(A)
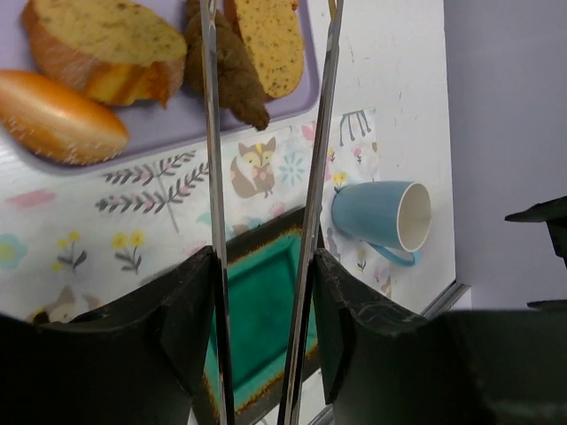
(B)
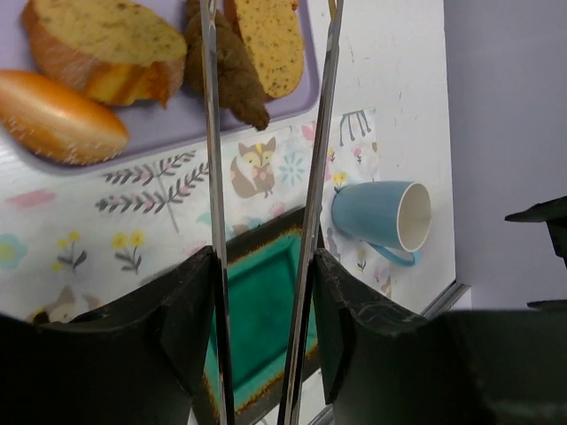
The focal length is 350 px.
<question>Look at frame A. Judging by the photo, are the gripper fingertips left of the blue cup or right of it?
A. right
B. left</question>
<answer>B</answer>
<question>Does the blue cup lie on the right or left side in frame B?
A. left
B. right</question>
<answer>B</answer>
